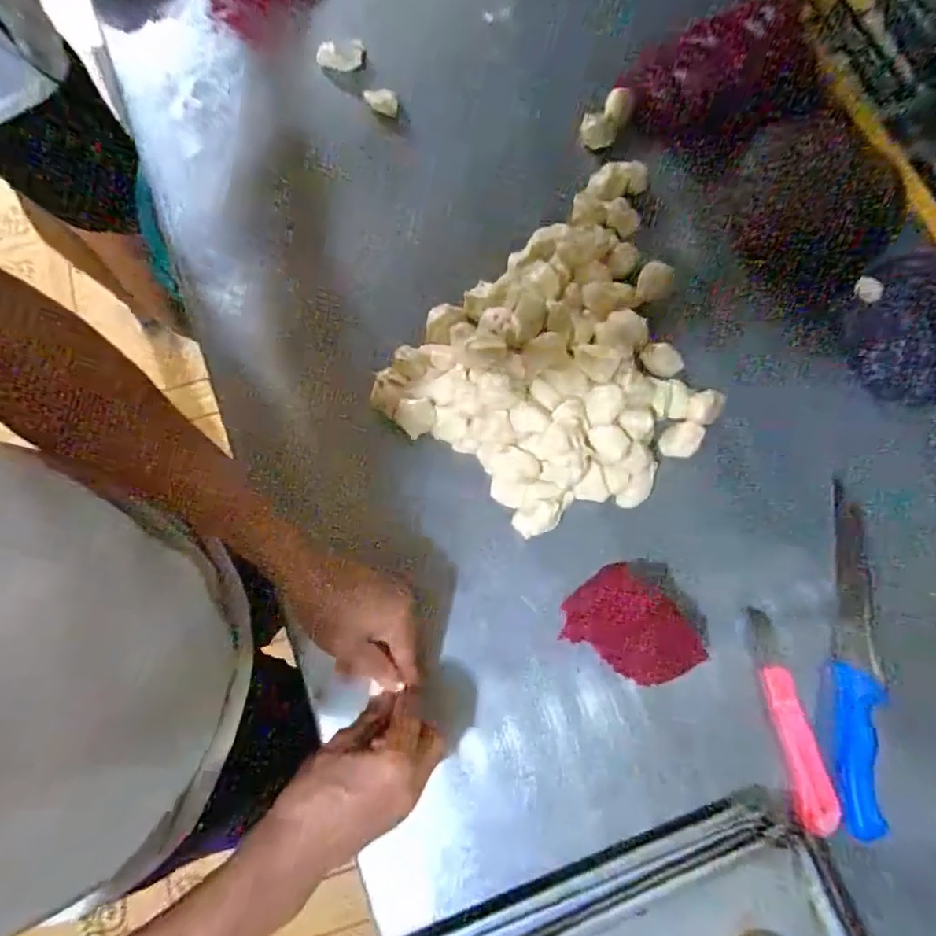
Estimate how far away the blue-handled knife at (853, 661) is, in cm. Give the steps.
Edges: (853, 502), (860, 841)
Real span across the view ≈ 32.0 cm
Span in pixels = √((860 − 853)² + (841 − 502)²) = 339 px
Focal length ≈ 560 px
Distance = focal length × real span ÷ span in pixels = 560 × 32.0 ÷ 339 = 52.9 cm
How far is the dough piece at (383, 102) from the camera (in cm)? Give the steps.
Edges: (362, 93), (399, 107)
Real span across the view ≈ 5.1 cm
Span in pixels = √((399 − 362)² + (107 − 93)²) = 40 px
Distance = focal length × real span ÷ span in pixels = 560 × 5.1 ÷ 40 = 71.4 cm
